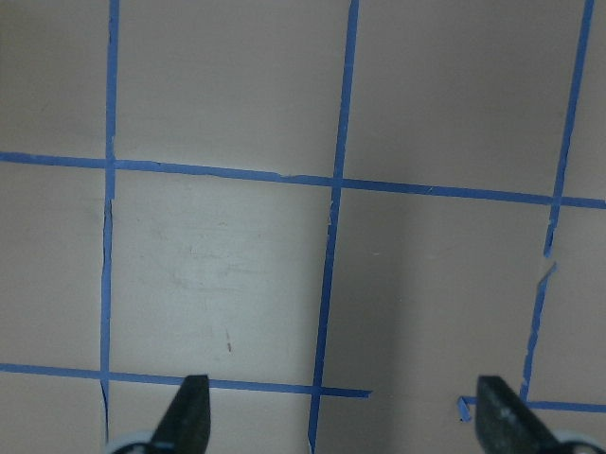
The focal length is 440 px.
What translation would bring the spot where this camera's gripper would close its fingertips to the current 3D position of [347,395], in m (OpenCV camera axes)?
(0.035, 0.135, 0.345)

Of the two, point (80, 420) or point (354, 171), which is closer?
point (354, 171)

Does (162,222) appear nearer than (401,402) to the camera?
Yes

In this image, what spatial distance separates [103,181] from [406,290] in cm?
34.8

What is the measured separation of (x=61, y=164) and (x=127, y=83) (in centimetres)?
11.0

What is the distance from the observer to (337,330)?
0.494 m

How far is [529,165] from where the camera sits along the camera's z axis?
47.2cm

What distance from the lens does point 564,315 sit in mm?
497

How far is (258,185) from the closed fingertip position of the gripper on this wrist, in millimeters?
331

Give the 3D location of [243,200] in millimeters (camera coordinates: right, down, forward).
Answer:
(-66, -30, 470)

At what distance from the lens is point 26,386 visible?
49.4cm

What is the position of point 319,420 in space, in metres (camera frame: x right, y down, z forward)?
(0.016, 0.222, 0.509)

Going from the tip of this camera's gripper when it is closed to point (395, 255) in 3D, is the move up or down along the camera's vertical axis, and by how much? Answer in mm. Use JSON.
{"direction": "up", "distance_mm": 28}

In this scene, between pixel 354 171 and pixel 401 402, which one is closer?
pixel 354 171

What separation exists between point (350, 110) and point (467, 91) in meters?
0.123

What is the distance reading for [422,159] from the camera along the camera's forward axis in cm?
46.8

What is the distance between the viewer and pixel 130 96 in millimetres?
452

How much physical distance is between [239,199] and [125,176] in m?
0.121

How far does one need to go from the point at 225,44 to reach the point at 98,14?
5.11 inches

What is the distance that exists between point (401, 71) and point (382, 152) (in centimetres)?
8.5

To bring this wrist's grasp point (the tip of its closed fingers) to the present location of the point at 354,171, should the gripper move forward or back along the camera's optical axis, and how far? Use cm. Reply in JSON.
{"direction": "forward", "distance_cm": 30.8}

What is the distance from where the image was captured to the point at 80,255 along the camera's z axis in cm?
47.4

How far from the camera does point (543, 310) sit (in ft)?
1.627

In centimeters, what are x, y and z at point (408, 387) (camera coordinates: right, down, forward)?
(11.9, 18.3, 50.5)

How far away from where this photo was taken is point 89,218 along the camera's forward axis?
469 mm
